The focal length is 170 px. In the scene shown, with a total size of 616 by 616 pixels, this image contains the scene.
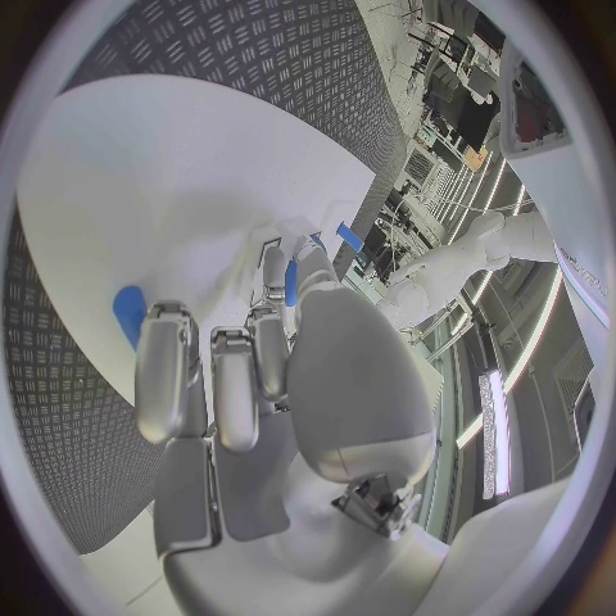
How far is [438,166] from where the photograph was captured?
143.0 centimetres

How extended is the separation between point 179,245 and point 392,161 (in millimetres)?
442

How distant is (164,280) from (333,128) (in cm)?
14.9

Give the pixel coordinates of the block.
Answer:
[128, 315]

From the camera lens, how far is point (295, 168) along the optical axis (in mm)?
109

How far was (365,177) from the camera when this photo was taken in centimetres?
23.4

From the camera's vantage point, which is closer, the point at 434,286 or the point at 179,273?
the point at 179,273

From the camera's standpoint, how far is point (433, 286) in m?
0.311

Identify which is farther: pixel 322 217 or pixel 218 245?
pixel 322 217

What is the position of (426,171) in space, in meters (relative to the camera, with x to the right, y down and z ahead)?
(1.580, -1.378, 1.607)

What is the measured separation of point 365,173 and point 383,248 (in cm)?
153.0

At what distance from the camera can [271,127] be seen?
74 mm

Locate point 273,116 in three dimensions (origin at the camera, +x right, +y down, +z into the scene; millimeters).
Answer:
(-15, -81, 70)

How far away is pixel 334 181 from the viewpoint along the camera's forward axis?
164 millimetres

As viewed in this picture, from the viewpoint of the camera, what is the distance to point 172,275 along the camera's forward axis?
3.03 inches

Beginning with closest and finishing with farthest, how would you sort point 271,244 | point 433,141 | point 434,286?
point 271,244, point 434,286, point 433,141

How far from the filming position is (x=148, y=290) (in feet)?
0.221
